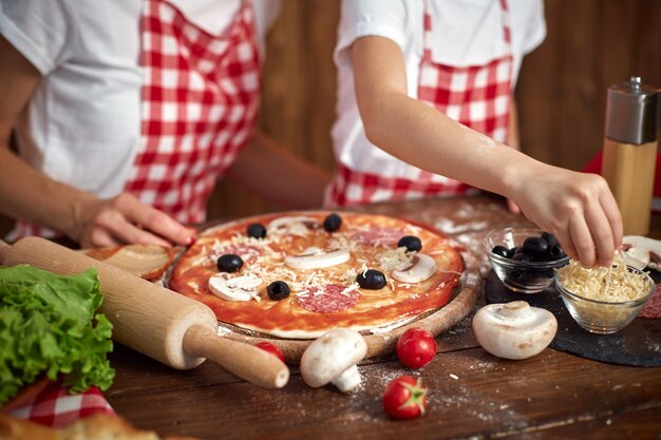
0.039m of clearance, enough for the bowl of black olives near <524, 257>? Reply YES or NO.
NO.
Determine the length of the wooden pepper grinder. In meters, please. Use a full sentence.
At its longest, the wooden pepper grinder measures roughly 0.18m.
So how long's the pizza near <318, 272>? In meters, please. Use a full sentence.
The longest measurement of the pizza near <318, 272> is around 0.32m.
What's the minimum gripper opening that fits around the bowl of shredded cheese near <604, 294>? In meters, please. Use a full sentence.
The physical width of the bowl of shredded cheese near <604, 294> comes out to 0.09m.
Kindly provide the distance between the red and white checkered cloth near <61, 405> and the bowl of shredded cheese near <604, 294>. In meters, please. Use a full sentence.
The direct distance between the red and white checkered cloth near <61, 405> and the bowl of shredded cheese near <604, 294> works out to 0.52m.
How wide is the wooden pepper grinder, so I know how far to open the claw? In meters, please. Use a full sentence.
The real-world width of the wooden pepper grinder is close to 0.06m.
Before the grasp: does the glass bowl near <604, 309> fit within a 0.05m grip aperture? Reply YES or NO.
NO.
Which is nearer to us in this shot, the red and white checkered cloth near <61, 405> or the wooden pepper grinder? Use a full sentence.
Of the red and white checkered cloth near <61, 405> and the wooden pepper grinder, the camera is closer to the red and white checkered cloth.
